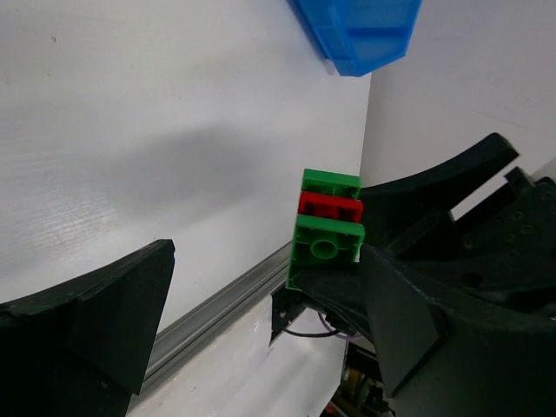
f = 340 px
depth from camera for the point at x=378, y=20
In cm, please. roughly 49.9 cm
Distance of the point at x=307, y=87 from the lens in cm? roughly 49.6 cm
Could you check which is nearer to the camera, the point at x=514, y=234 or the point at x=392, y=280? the point at x=392, y=280
